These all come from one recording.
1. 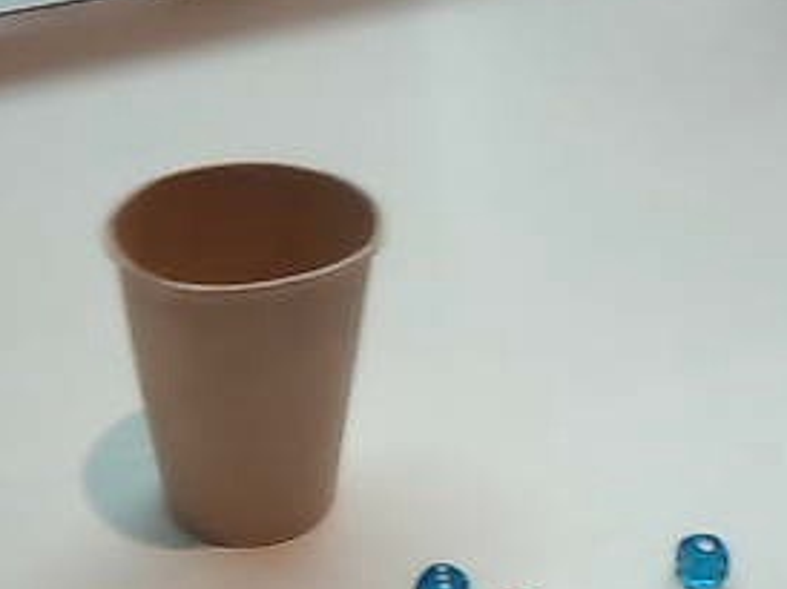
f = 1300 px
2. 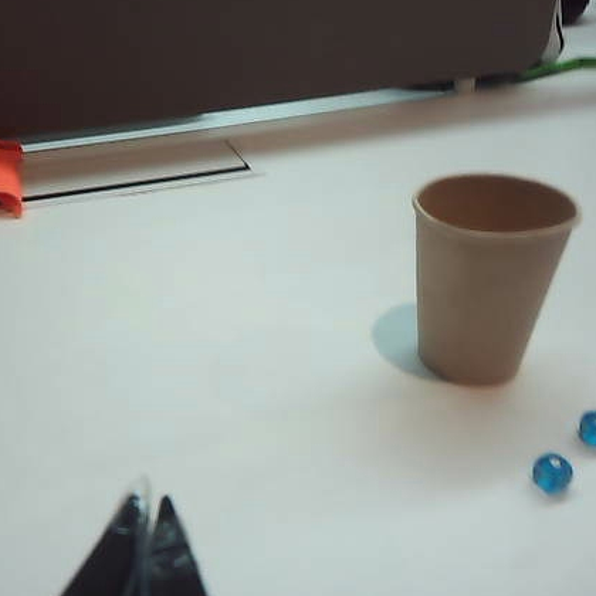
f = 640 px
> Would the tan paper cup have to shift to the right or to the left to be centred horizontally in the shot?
Left
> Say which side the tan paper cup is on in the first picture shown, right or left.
Left
